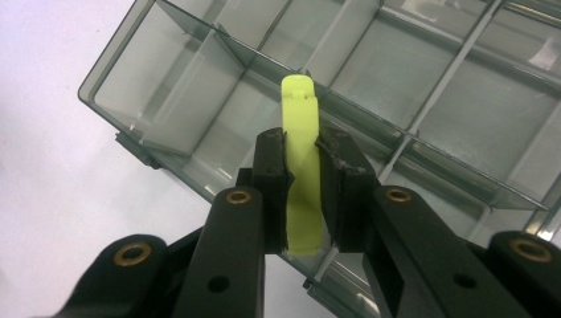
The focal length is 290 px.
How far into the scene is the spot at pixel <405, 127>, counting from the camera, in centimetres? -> 14.4 cm
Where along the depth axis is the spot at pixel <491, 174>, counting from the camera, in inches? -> 5.2 in
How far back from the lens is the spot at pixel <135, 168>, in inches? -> 7.1 in
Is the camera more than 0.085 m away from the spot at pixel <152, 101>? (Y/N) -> Y
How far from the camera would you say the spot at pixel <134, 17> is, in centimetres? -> 15.8 cm
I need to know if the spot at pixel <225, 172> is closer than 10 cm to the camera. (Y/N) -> N
